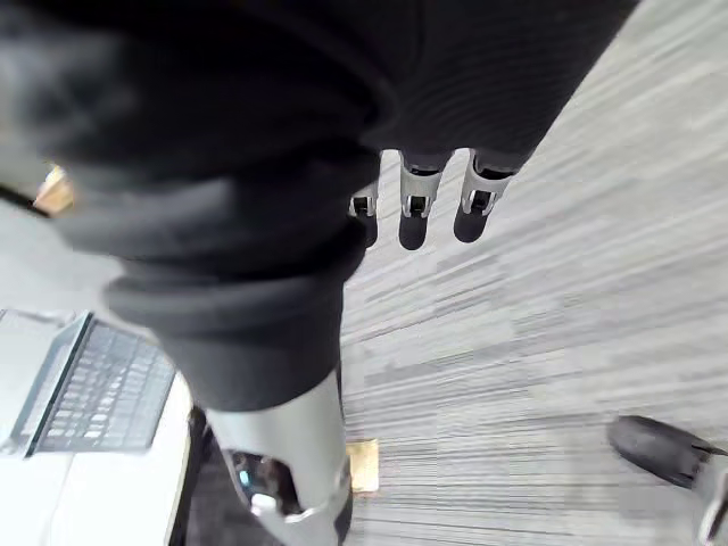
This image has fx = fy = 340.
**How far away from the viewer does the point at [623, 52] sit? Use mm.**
728 millimeters.

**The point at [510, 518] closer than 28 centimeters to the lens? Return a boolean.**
False

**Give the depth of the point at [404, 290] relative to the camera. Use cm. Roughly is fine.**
86 centimeters.

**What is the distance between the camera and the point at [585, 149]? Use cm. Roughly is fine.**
70 centimeters.

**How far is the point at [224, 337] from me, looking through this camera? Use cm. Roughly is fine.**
6 centimeters.

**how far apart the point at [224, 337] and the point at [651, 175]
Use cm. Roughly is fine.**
80 centimeters.

